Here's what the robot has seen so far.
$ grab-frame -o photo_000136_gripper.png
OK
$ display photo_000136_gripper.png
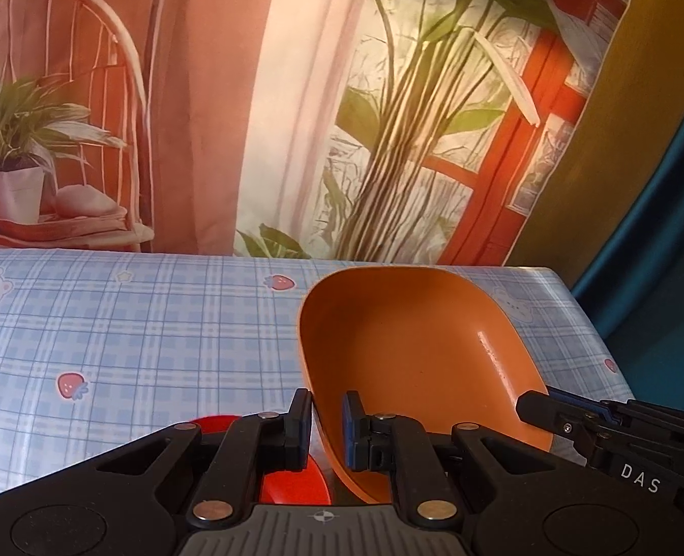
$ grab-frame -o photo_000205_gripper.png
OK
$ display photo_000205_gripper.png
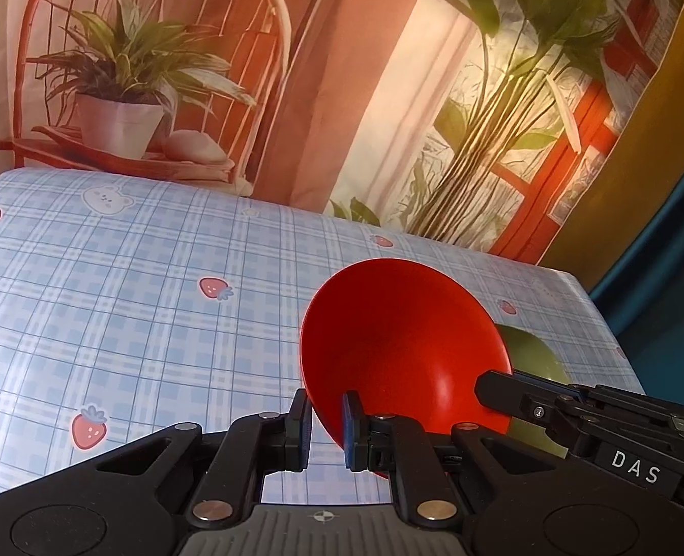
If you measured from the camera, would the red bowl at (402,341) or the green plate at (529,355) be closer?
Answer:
red bowl
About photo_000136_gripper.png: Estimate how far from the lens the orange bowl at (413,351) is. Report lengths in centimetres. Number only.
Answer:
22.0
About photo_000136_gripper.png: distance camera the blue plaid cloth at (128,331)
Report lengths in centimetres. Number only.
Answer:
29.4
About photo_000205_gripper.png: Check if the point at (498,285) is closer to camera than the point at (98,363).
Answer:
No.
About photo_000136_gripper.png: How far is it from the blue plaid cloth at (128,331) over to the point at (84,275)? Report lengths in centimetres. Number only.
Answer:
9.6
